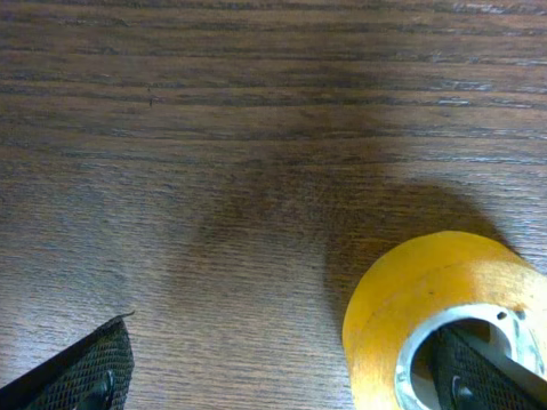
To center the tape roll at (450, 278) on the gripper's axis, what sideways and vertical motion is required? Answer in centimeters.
right 3.6 / up 2.4

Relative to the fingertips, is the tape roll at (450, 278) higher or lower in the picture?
higher

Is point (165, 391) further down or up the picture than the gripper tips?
down

